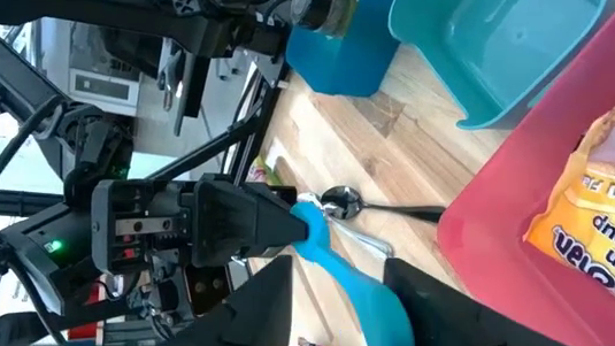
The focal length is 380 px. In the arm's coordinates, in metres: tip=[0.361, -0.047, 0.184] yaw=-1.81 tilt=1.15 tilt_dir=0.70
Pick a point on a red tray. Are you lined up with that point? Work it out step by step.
Red tray: at (543, 293)
Going straight down, the gripper lands at: (605, 279)
Gap right in the image: about -0.048 m
Gap up in the image: about -0.007 m
Image right, in the arm's axes = (cos(yaw), sin(yaw)) = (cos(-1.81), sin(-1.81)) = (-0.237, -0.972)
Image up, in the arm's axes = (-sin(yaw), cos(yaw)) = (0.972, -0.237)
Move = gap right * image right + gap up * image up = -0.048 * (-0.237, -0.972) + (-0.007) * (0.972, -0.237) = (0.005, 0.048) m
New position = tip + move = (0.361, -0.047) + (0.005, 0.048) = (0.366, 0.001) m
Distance to move = sqrt(0.005^2 + 0.048^2) = 0.048 m
Lined up (within 0.02 m)? 0.048 >= 0.02, so no
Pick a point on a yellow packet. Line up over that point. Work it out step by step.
Yellow packet: at (601, 229)
Going straight down, the gripper lands at: (605, 279)
Gap right in the image: about 0.003 m
Gap up in the image: about 0.025 m
Image right, in the arm's axes = (cos(yaw), sin(yaw)) = (cos(-1.81), sin(-1.81)) = (-0.237, -0.972)
Image up, in the arm's axes = (-sin(yaw), cos(yaw)) = (0.972, -0.237)
Move = gap right * image right + gap up * image up = 0.003 * (-0.237, -0.972) + 0.025 * (0.972, -0.237) = (0.024, -0.009) m
New position = tip + move = (0.361, -0.047) + (0.024, -0.009) = (0.385, -0.056) m
Distance to move = sqrt(0.024^2 + (-0.009)^2) = 0.026 m
Lined up already (within 0.02 m)? 0.026 >= 0.02, so no
